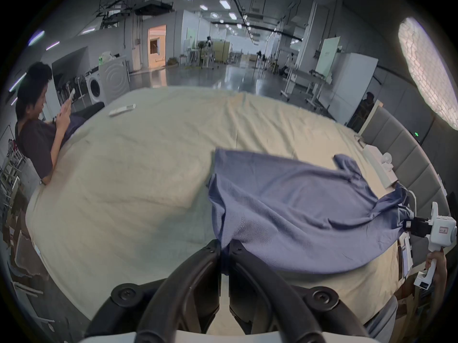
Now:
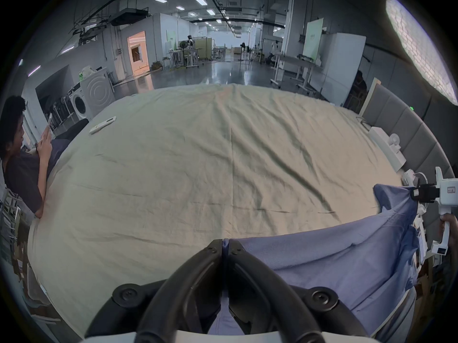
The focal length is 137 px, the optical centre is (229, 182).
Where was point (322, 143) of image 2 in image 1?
[313, 153]
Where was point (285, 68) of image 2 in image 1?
[296, 81]
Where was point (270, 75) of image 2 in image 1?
[281, 87]
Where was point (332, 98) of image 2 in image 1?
[338, 116]
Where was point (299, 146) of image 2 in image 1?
[292, 152]
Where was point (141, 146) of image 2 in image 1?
[160, 133]
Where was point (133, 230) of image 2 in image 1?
[148, 196]
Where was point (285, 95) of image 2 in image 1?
[289, 108]
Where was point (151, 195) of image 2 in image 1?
[167, 171]
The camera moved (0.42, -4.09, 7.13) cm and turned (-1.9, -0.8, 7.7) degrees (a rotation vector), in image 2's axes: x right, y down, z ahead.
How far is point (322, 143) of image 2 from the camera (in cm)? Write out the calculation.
In image 1: (313, 153)
Lens distortion: too large to triangulate
Depth: about 36.4 cm
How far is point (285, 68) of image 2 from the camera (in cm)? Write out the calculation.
In image 1: (296, 81)
Lens distortion: too large to triangulate
Depth: about 386.3 cm
